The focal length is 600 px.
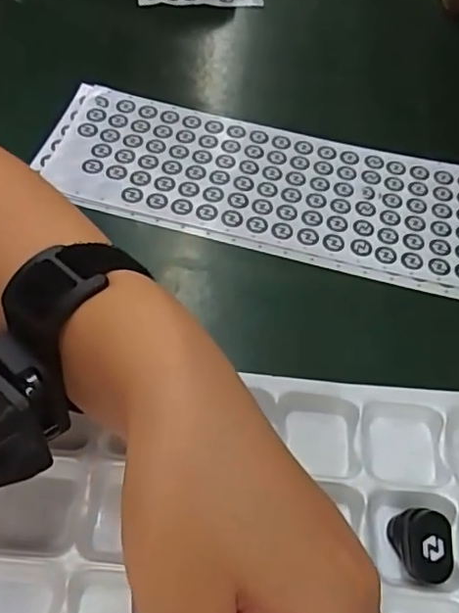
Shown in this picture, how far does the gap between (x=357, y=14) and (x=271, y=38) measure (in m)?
0.09

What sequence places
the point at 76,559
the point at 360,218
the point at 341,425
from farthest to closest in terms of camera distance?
the point at 360,218
the point at 341,425
the point at 76,559

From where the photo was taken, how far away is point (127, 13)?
541mm

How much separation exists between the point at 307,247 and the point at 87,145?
170mm

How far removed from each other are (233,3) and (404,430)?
0.41 meters

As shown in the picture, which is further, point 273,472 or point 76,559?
point 76,559

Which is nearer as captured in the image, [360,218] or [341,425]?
[341,425]

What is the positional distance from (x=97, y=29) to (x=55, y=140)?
219 mm

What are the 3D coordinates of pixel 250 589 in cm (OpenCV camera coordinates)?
(0.5, 7.5, 15.9)

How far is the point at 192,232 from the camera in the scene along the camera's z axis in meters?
0.38

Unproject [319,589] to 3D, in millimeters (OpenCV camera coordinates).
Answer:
(24, 75, 159)

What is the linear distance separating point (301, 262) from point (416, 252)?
0.07 meters

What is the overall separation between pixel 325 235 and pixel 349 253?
0.02 m

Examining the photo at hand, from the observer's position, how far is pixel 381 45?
497mm

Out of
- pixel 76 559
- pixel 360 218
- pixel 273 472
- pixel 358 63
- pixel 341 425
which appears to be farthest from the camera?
pixel 358 63

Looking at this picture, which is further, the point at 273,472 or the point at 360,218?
the point at 360,218

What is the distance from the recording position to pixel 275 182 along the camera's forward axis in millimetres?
403

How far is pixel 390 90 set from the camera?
0.46 metres

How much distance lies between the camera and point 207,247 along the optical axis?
37.1 cm

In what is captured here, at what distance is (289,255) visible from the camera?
1.212 feet

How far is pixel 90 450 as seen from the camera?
0.28 m

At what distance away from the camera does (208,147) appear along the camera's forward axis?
0.42 meters

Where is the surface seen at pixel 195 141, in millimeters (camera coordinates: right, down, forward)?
(-24, -117, 418)
